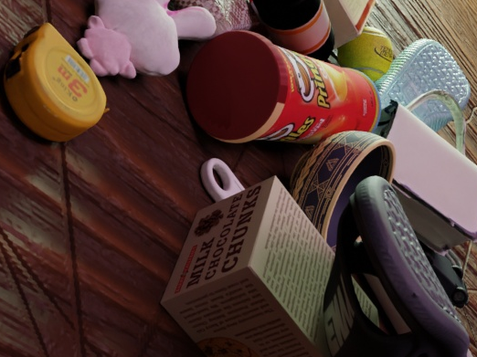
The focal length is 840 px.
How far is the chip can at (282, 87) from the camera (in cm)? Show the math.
Opposite edges: (185, 90), (377, 90)
Physical size across the line of sight ≈ 16.7 cm
Size in the image = 377 - 185 = 192 px
Depth = focal length × physical size / size in the image = 840 × 16.7 / 192 = 73.1 cm
